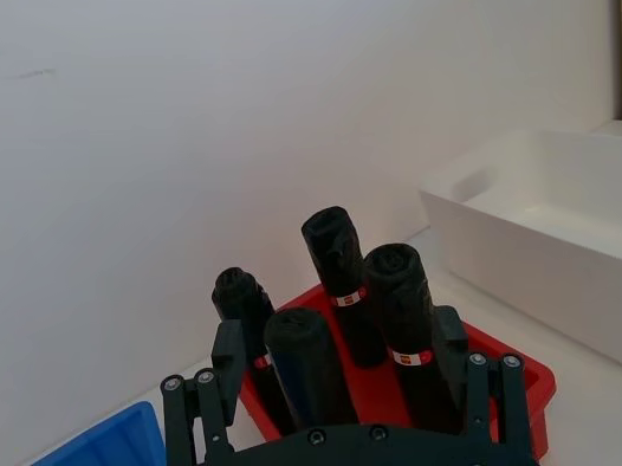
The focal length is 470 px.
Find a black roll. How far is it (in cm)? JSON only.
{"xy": [329, 232], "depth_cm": 39.2}
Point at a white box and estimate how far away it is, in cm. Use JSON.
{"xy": [570, 224], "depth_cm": 57.1}
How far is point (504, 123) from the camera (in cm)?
71.1
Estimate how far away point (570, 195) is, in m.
0.575
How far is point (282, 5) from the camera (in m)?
0.512
